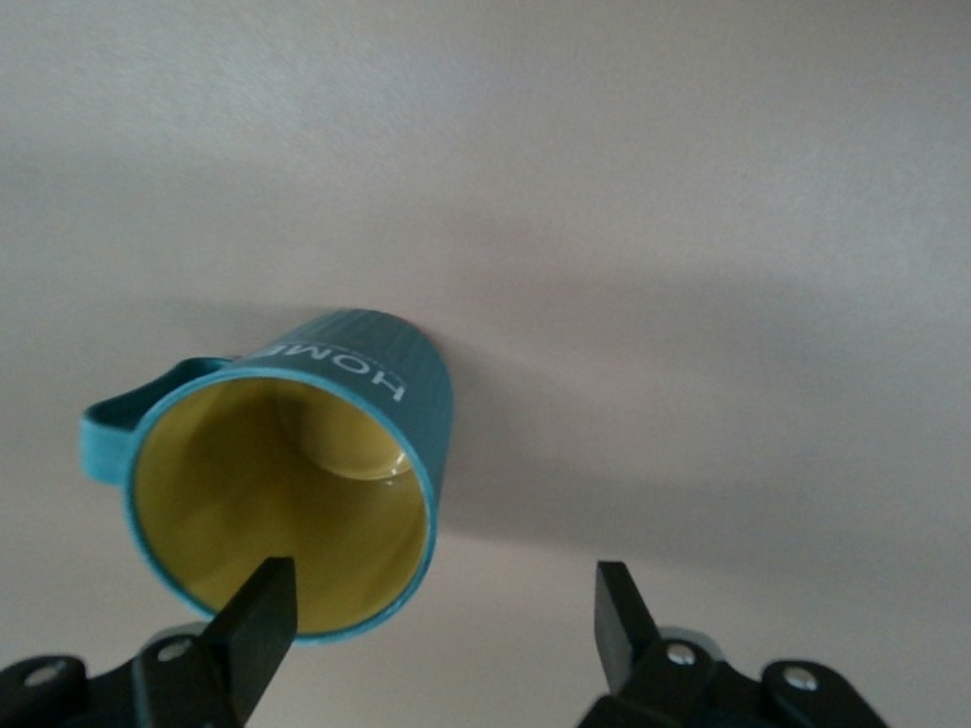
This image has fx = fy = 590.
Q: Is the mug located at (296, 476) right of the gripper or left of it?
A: Left
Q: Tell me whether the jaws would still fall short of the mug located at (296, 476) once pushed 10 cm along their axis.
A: No
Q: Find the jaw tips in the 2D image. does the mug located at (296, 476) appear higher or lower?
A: Higher
